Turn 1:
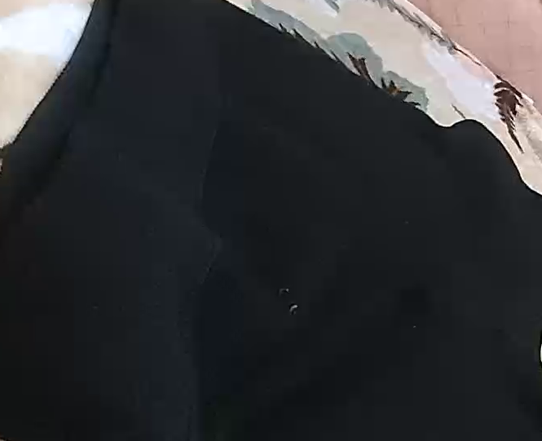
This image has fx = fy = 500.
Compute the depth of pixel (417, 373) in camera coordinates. about 184 millimetres
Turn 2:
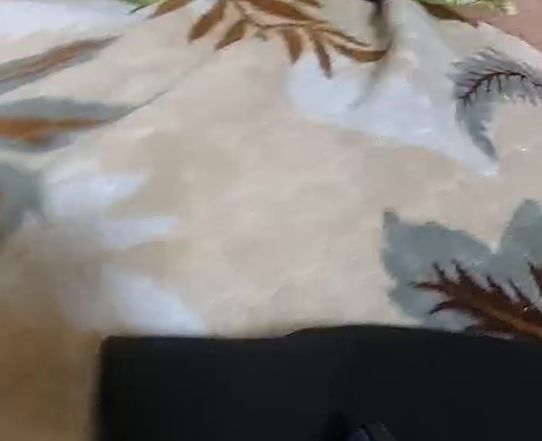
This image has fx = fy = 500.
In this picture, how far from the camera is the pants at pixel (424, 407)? about 127 millimetres
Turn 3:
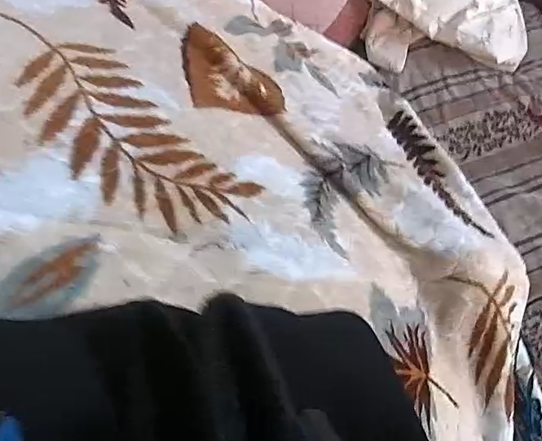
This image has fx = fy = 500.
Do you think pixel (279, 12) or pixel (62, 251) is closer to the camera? pixel (62, 251)
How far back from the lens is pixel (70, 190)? about 228 millimetres
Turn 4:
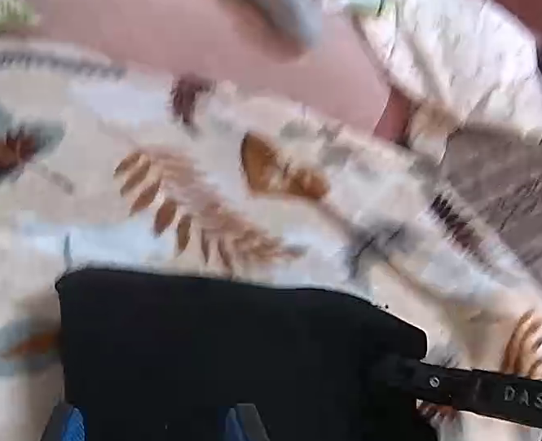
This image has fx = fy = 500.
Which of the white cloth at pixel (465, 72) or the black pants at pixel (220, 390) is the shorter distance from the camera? the black pants
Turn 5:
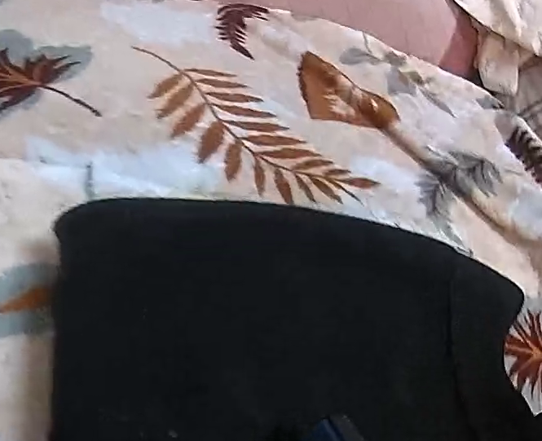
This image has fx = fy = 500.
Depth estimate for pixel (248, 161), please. about 316 millimetres
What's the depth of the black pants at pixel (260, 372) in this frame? about 154 millimetres
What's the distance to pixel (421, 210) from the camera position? about 381 millimetres
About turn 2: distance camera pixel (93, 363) about 104 millimetres
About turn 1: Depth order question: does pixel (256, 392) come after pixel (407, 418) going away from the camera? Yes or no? no
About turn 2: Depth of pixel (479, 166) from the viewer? about 222 millimetres
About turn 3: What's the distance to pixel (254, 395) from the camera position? about 158 millimetres
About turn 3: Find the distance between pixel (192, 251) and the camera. about 259 millimetres
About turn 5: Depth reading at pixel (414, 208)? about 375 millimetres
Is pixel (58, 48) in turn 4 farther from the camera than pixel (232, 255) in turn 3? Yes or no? yes
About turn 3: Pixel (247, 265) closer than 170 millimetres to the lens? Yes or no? no
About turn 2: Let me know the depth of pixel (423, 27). about 273 millimetres
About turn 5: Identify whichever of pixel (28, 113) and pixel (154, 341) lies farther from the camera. pixel (28, 113)
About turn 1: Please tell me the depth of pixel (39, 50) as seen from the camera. about 163 millimetres
